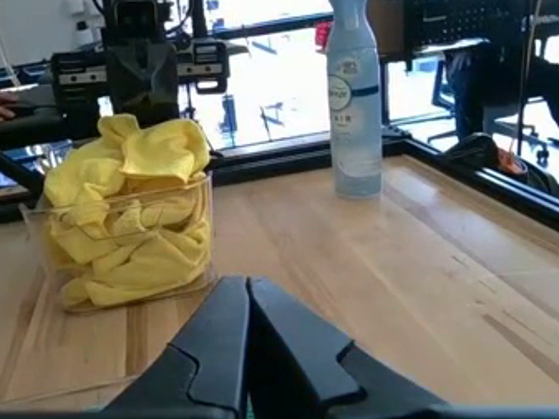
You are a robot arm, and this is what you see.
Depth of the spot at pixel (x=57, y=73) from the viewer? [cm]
The spot at pixel (x=57, y=73) sits about 52.6 cm away.
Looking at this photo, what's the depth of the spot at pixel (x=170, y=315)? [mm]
That's 454 mm.
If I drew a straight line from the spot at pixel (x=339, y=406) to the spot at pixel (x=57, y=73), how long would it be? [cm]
Close to 54.5 cm.
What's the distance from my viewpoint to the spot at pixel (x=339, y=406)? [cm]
Roughly 6.1 cm from the viewpoint.
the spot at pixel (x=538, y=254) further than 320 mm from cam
yep
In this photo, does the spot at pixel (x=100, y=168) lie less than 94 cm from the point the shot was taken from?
yep
